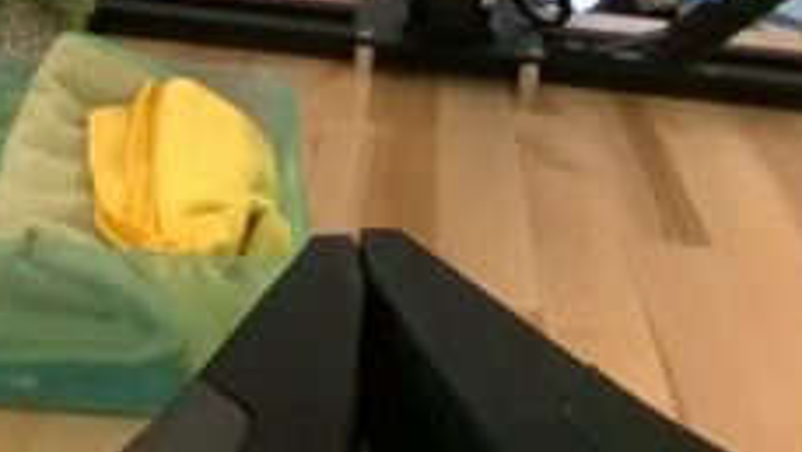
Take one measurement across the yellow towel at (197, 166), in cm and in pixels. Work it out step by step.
Real size ~ 7.1 cm
Opposite edges: (92, 166), (274, 166)
Size in the image = 274 - 92 = 182 px
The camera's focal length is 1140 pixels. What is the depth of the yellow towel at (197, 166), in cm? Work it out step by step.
Distance from the camera = focal length * real size / size in the image = 1140 * 7.1 / 182 = 44.5 cm
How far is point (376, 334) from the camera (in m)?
0.087
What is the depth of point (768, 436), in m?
0.394
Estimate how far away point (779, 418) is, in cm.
40.3
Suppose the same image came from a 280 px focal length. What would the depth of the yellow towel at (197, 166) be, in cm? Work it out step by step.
Distance from the camera = focal length * real size / size in the image = 280 * 7.1 / 182 = 10.9 cm
